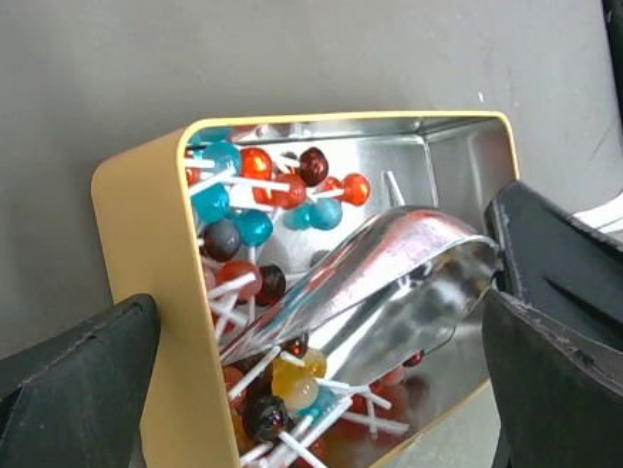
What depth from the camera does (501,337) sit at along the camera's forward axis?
132 mm

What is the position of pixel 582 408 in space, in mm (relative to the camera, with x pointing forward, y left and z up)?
(91, -45, -29)

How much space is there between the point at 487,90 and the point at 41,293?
0.30 meters

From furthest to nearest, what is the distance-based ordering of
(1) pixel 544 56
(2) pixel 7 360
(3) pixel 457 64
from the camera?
(1) pixel 544 56 → (3) pixel 457 64 → (2) pixel 7 360

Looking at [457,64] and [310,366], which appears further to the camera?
[457,64]

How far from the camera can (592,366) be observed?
0.09 m

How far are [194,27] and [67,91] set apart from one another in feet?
0.19

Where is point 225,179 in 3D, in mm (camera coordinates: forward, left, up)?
(181, 28, 18)

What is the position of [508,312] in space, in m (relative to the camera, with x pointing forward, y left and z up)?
(0.128, -0.046, -0.018)

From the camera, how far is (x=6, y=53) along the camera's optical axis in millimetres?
158

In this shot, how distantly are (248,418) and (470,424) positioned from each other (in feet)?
0.62

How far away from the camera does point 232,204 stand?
0.19m

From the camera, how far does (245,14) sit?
0.731 feet

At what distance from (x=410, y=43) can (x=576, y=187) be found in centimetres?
24.3

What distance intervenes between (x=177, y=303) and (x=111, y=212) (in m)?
0.04

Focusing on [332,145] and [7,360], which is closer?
[7,360]

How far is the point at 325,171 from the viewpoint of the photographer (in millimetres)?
219

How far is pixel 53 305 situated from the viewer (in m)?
0.16

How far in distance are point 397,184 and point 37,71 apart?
0.17 m

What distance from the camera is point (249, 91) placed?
221 mm

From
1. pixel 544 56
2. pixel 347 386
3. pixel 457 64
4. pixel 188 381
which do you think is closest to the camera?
pixel 188 381

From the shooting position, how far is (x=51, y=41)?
16.7cm

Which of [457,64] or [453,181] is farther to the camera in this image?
[457,64]
